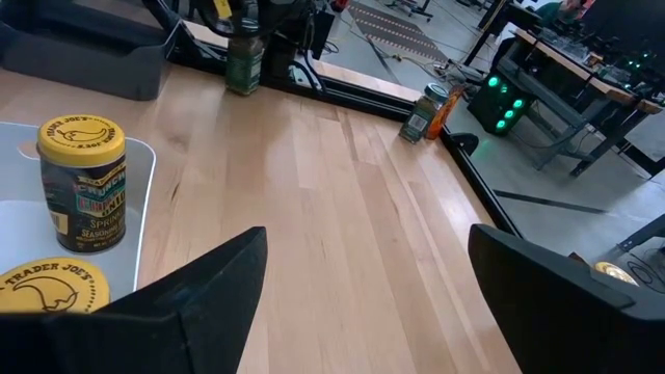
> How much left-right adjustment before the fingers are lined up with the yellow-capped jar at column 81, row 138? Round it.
Should be 18 cm left.
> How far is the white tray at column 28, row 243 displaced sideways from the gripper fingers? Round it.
Maybe 26 cm left.
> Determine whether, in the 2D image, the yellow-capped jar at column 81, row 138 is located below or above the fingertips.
In the 2D image, the yellow-capped jar at column 81, row 138 is above the fingertips.
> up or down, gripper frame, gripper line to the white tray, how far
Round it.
The white tray is 8 cm down.
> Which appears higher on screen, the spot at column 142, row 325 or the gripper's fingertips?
The gripper's fingertips are higher in the frame.
